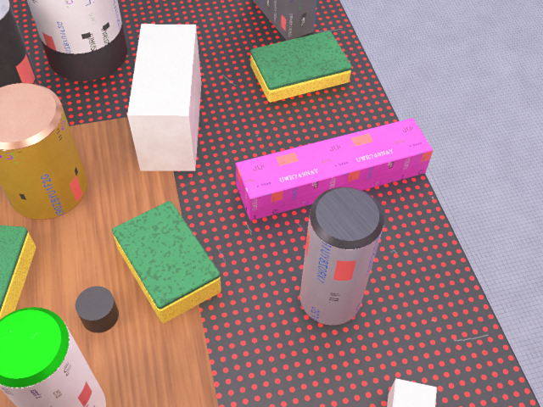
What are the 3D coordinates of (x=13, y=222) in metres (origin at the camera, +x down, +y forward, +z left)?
(0.018, 0.619, 0.240)

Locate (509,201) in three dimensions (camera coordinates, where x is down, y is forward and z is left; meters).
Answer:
(-0.004, 1.403, -0.501)

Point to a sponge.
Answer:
[300,65]

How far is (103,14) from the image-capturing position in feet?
2.211

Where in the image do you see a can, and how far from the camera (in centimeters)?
(38,153), 54.8 centimeters

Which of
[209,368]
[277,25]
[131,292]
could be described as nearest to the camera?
[209,368]

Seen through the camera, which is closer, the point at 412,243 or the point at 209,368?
the point at 209,368

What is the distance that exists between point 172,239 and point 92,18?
253mm

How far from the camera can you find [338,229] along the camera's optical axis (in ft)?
1.520

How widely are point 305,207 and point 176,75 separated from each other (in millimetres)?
172

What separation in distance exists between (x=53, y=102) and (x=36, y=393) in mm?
253

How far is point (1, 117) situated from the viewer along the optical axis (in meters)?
0.547

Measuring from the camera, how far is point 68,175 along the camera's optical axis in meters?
0.593

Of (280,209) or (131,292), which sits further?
(280,209)

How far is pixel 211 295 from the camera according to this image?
57.5 centimetres

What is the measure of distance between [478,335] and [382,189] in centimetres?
16.6

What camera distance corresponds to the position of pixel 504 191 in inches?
55.83

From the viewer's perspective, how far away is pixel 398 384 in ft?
1.643

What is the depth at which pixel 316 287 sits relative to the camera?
0.519 metres
